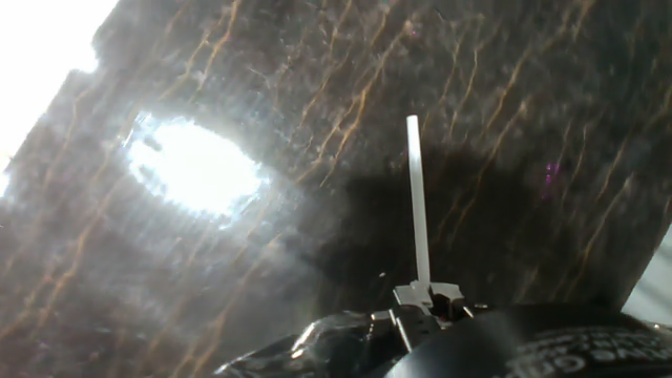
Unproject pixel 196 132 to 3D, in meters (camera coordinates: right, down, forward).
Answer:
(-0.138, -0.056, 0.451)

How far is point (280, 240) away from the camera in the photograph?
46.7 centimetres

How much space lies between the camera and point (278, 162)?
464 mm

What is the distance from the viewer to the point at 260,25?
0.459 m

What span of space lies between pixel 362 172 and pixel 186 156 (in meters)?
0.171

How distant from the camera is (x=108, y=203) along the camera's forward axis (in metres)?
0.440

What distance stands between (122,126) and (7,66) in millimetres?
109

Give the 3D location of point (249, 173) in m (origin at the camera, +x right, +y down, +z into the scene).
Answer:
(-0.091, -0.018, 0.460)

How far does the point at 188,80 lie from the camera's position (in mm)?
449

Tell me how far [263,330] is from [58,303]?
187 millimetres

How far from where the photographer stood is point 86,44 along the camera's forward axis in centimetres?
43.3

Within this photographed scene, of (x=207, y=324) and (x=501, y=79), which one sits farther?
(x=501, y=79)

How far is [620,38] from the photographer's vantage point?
520 mm

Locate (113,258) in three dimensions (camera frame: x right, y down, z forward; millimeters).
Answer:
(-212, 62, 442)

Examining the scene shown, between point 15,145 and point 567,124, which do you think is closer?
point 15,145

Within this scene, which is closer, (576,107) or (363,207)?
(363,207)

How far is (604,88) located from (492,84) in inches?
5.06

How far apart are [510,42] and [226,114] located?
303mm

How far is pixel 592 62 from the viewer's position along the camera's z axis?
0.516 meters

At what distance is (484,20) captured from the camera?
0.495m

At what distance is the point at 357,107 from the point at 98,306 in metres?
0.308
